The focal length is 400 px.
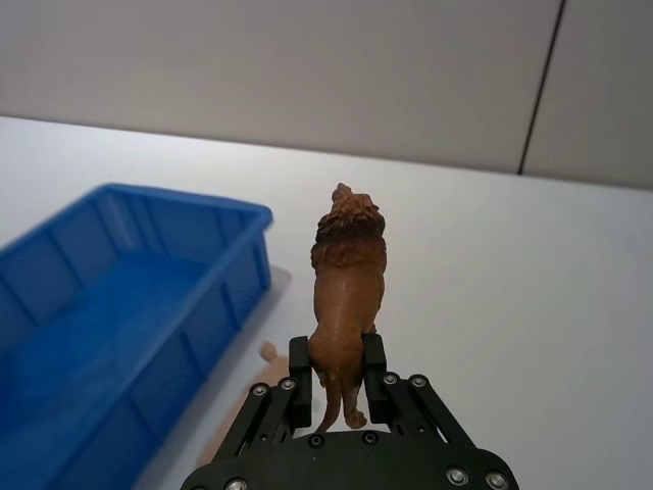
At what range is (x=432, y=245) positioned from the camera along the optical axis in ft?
1.253

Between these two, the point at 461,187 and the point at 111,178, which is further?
the point at 111,178

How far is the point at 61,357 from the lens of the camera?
29.9 cm

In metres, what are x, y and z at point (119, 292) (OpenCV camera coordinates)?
(-0.179, 0.041, 0.350)

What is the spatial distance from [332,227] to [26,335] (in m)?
0.288

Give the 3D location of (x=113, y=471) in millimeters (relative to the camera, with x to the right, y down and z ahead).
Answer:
(-110, 117, 207)

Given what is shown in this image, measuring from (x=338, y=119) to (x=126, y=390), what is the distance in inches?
16.76

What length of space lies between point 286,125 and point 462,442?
50.9cm

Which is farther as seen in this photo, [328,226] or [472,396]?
[472,396]

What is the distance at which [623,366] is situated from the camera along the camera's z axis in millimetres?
267

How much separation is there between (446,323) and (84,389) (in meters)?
0.266

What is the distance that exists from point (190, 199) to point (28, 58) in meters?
0.562

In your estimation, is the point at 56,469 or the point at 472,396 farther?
the point at 472,396

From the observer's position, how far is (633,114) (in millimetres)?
406

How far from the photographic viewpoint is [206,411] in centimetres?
26.2

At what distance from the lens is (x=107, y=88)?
634 mm

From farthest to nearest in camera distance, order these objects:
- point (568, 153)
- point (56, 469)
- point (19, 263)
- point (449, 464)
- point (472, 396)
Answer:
point (568, 153) > point (19, 263) > point (472, 396) > point (56, 469) > point (449, 464)

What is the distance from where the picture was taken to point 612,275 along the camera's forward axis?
1.100 feet

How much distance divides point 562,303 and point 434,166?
245 mm

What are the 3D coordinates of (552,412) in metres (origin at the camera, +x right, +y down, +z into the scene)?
(0.141, 0.104, 0.246)

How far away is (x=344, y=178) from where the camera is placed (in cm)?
49.5

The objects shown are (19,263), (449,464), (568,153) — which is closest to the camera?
(449,464)

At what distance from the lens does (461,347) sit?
0.289 m
